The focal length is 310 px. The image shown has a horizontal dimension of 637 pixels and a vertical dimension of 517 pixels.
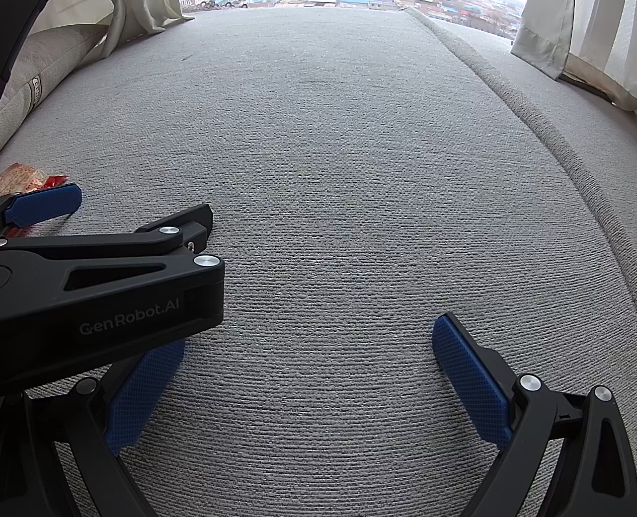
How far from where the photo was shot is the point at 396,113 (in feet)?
0.618

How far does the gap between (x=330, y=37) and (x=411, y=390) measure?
0.356 meters

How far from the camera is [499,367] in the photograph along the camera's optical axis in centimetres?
7.5

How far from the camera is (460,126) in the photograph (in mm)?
183

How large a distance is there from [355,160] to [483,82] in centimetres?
20.0

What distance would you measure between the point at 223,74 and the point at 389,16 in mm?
334

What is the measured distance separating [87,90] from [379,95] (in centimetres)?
35.3

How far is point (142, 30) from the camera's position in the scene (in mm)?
368

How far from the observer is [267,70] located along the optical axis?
0.762 feet

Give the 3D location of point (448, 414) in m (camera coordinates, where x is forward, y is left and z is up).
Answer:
(0.091, -0.046, -0.055)

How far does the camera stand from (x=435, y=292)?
4.63 inches

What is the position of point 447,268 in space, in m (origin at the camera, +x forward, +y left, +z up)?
(0.123, -0.055, -0.005)

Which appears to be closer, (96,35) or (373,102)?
(373,102)

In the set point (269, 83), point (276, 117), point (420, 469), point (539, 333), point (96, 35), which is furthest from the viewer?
point (96, 35)

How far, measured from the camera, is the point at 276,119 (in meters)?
0.184

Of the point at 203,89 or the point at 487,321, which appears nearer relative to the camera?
the point at 487,321

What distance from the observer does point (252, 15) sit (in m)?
0.377
